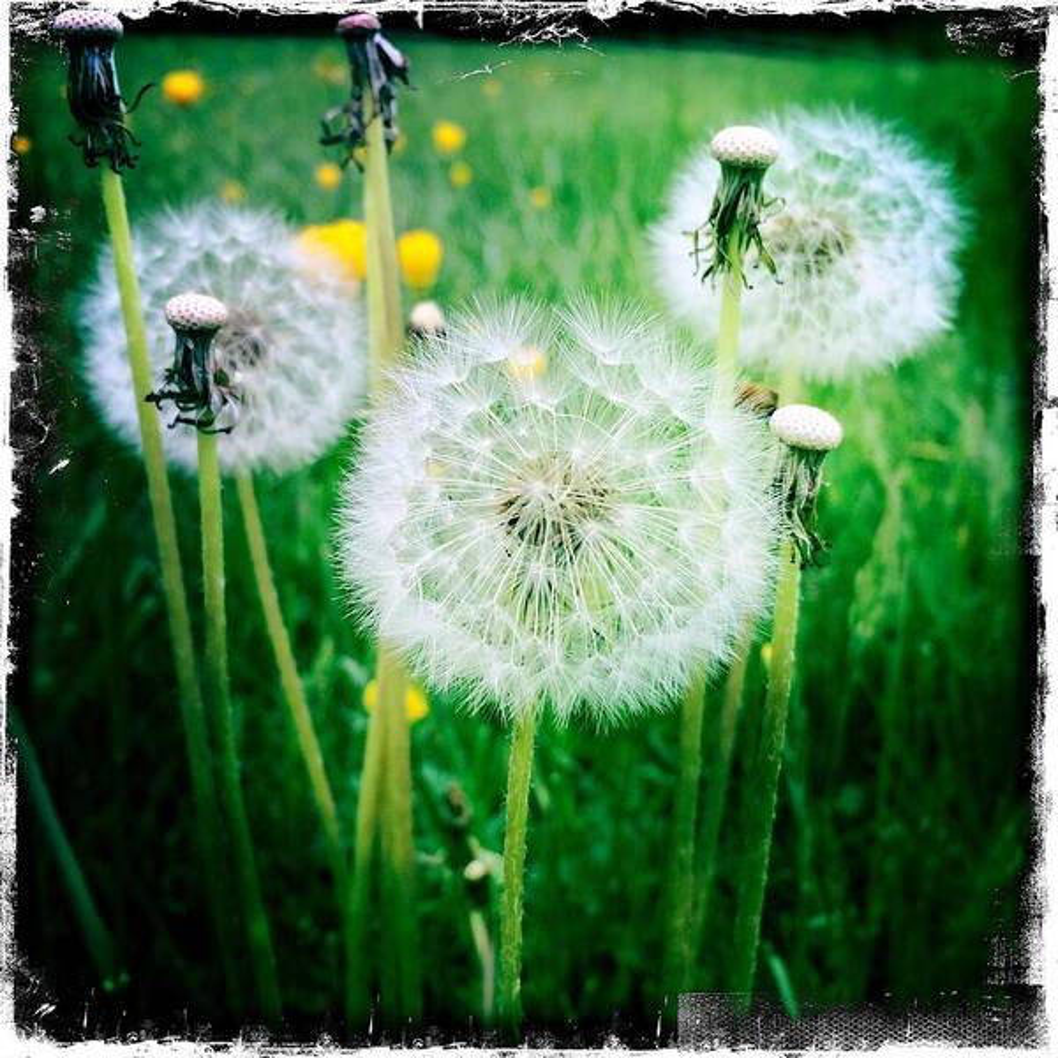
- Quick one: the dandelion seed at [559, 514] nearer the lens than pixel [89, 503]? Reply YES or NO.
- YES
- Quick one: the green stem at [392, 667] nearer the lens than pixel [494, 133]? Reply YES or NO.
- YES
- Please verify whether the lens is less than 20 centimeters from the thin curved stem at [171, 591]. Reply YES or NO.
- NO
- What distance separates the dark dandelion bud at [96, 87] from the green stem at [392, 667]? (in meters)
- It comes to 0.087 meters.
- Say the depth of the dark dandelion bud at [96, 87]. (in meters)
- The dark dandelion bud at [96, 87] sits about 0.253 meters away.
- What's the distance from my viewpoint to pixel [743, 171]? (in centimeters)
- Maybe 23.7 centimeters.
